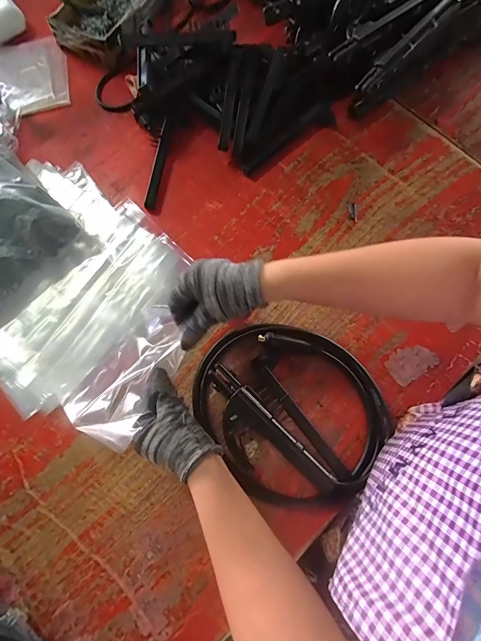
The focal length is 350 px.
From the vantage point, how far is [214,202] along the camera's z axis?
0.55 m

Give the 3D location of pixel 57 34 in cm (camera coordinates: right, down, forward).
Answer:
(-31.2, -48.8, 59.9)

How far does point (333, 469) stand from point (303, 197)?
38.6 centimetres

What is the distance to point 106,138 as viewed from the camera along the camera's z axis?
1.908 feet

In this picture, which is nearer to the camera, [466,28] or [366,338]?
[366,338]

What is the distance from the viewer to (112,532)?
1.410 feet

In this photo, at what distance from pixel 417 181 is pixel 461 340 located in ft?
0.81

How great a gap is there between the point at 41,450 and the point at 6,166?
1.357 ft

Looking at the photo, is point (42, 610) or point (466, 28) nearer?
point (42, 610)

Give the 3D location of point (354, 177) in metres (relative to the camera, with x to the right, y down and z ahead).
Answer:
(0.177, -0.222, 0.553)

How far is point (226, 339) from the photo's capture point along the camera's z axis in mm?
483

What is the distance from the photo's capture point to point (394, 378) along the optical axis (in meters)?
0.47

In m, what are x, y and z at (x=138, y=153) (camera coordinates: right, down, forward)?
(-0.164, -0.269, 0.567)

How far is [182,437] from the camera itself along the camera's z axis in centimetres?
36.2

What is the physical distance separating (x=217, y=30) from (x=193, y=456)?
62.9 centimetres

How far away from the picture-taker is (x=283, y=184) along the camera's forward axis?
21.65 inches

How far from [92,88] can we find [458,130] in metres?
0.61

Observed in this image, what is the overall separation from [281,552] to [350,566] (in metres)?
0.09

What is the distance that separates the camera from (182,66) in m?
0.57

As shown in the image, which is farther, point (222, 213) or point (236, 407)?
point (222, 213)

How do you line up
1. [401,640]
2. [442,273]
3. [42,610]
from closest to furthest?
[401,640]
[442,273]
[42,610]

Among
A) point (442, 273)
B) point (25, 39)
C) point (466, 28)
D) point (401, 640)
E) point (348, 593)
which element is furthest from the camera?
point (25, 39)

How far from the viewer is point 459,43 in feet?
1.85
